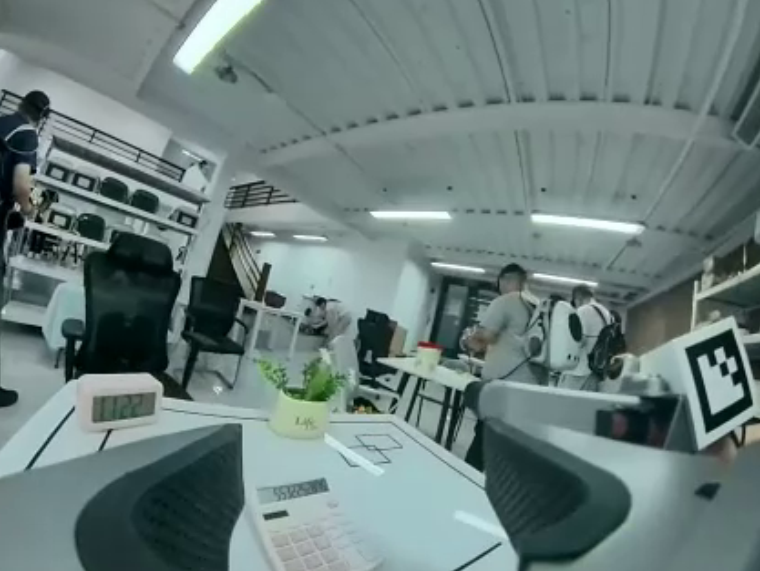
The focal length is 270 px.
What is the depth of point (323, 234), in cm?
497.8
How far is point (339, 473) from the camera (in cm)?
42.2
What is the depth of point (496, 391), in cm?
12.5
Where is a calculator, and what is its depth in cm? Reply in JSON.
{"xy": [314, 550], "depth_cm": 24.7}
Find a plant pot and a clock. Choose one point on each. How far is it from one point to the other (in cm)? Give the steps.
Plant pot: pixel (294, 420), depth ≈ 49.8 cm
Clock: pixel (121, 400), depth ≈ 32.6 cm
Gap across the image ≈ 25.2 cm
Depth gap = 49.8 − 32.6 = 17.2 cm
Total distance = √(gap across the image² + depth gap²) = √(25.2² + 17.2²) = 30.5 cm
